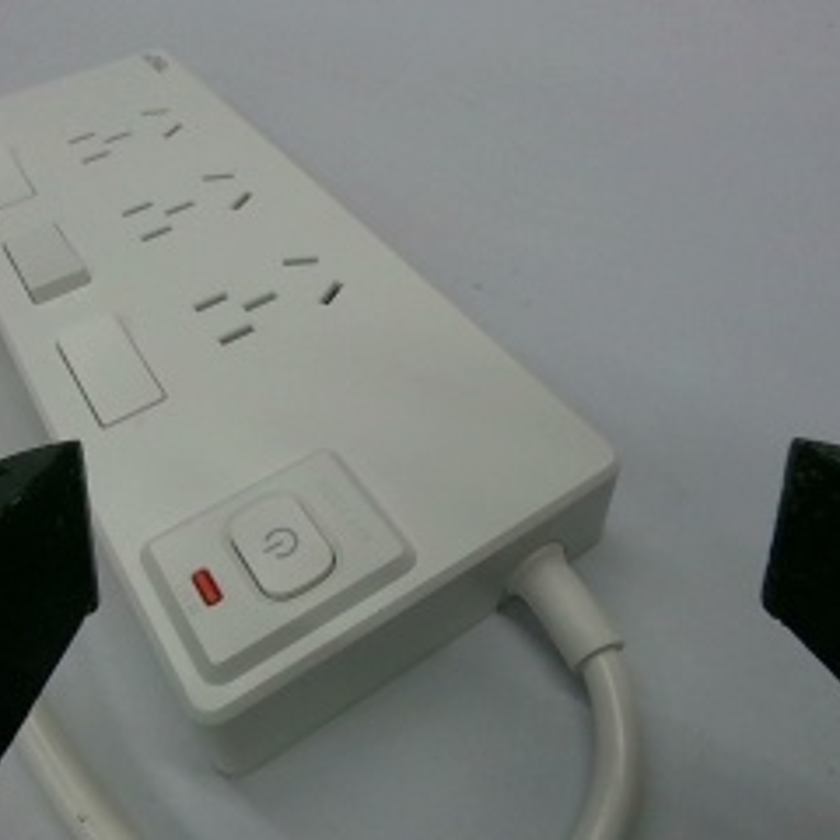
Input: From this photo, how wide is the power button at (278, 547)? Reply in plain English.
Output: Probably around 1.3 centimeters.
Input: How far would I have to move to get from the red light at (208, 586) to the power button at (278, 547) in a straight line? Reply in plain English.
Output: approx 1.3 centimeters
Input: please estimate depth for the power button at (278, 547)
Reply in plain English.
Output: Close to 12.5 centimeters.
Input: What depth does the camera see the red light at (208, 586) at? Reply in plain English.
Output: 12.1 centimeters, roughly.
